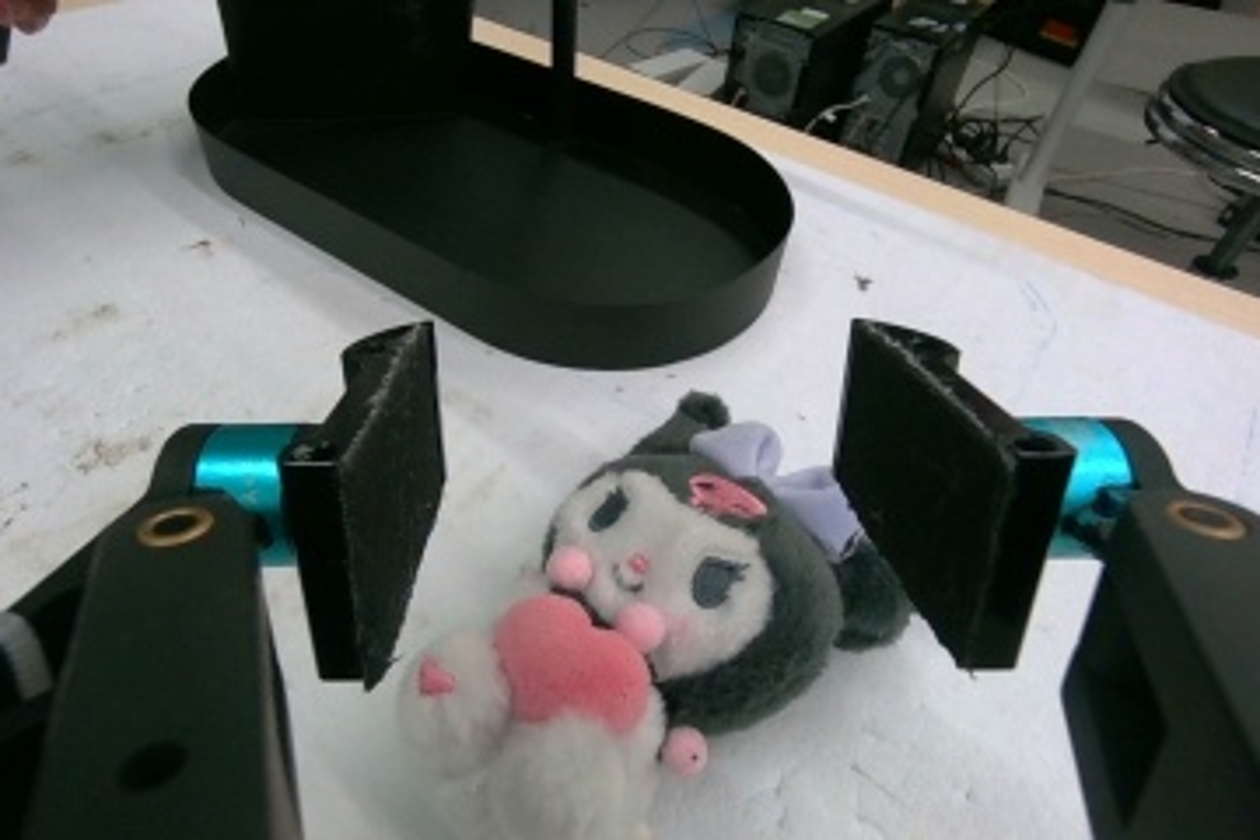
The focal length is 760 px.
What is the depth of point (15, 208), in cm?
32.9
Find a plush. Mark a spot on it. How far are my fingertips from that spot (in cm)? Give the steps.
Where the fingertips would meet: at (640, 463), depth ≈ 11.2 cm
Plush: at (719, 568), depth ≈ 15.7 cm
Ahead = object depth - fingertip depth = 15.7 - 11.2 = 4.5 cm
Right of the fingertips ≈ 2.0 cm
Down from the fingertips ≈ 2.4 cm
Total distance = √(ahead² + right² + down²) = √(4.5² + 2.0² + 2.4²) = 5.5 cm
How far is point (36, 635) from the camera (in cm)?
6.9
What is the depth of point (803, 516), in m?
0.177
